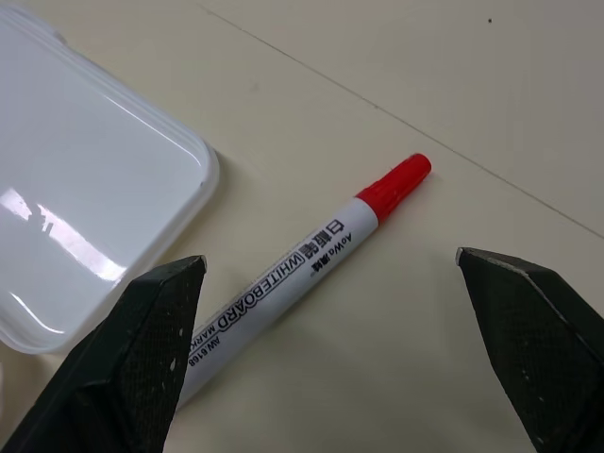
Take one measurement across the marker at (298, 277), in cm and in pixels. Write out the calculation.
Real size ≈ 1.3 cm
Endpoints: (281, 259), (309, 289)
Size in the image = √((309 - 281)² + (289 - 259)²) = 41 px
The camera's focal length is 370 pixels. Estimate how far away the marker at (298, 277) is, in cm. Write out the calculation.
Depth = focal length · real size / size in the image = 370 · 1.3 / 41 = 11.7 cm
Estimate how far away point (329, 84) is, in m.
0.157
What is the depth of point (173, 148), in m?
0.147
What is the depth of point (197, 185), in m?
0.141
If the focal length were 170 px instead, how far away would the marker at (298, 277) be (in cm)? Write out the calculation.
Depth = focal length · real size / size in the image = 170 · 1.3 / 41 = 5.4 cm
